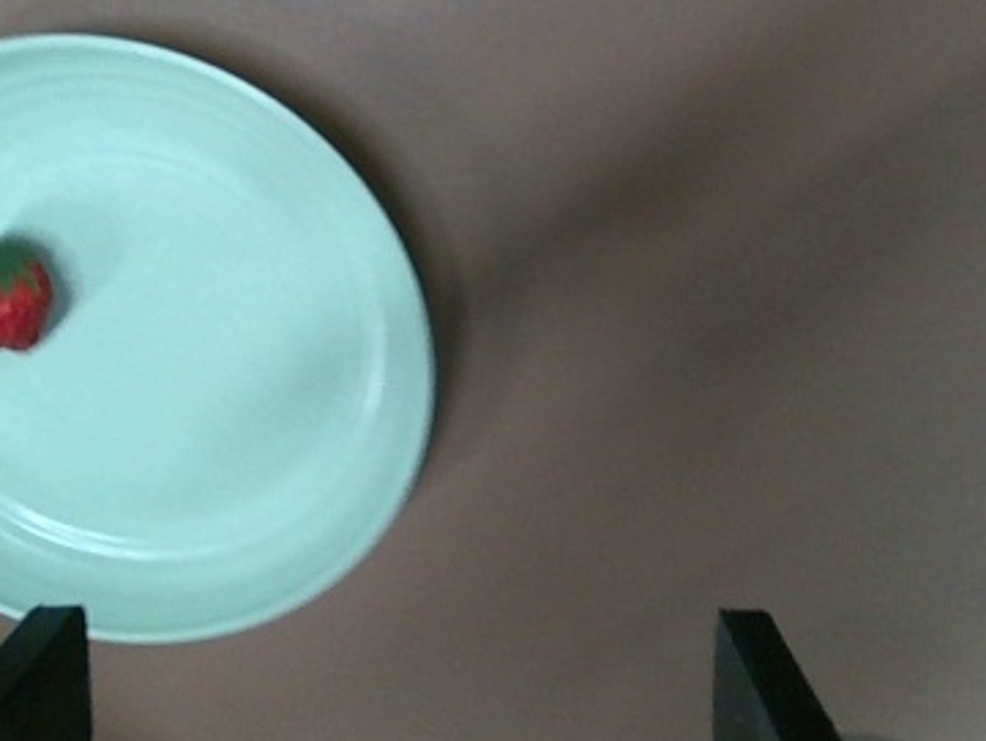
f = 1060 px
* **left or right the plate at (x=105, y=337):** Left.
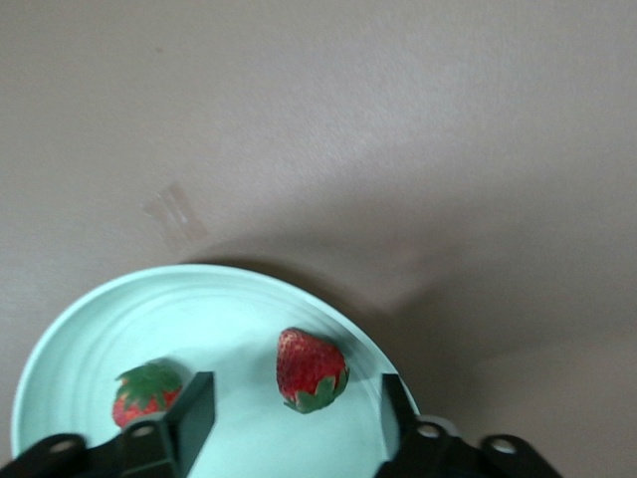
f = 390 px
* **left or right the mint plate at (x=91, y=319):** Left.
